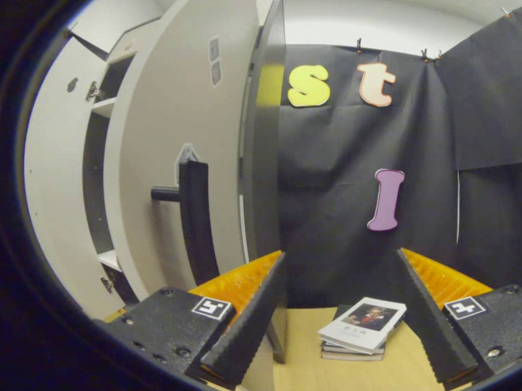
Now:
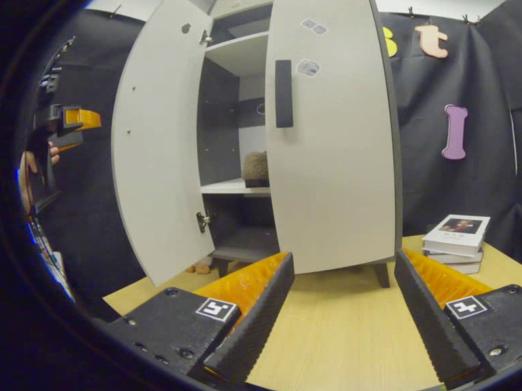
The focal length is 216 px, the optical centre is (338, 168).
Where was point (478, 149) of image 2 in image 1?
[413, 216]
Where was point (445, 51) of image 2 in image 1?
[388, 98]
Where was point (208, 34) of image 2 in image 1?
[98, 85]
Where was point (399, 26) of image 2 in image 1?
[340, 63]
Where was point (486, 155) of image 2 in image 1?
[422, 222]
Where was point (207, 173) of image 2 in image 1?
[101, 243]
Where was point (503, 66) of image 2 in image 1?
[459, 117]
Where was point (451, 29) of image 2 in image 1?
[403, 68]
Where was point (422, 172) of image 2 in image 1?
[341, 245]
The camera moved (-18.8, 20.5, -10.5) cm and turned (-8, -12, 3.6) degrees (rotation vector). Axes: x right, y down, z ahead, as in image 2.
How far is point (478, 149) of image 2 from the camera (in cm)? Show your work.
Match in image 1: (413, 216)
Lens distortion: too large to triangulate
Depth ~ 90.5 cm
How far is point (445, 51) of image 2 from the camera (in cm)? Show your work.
Match in image 1: (388, 98)
Lens distortion: too large to triangulate
Depth ~ 89.1 cm
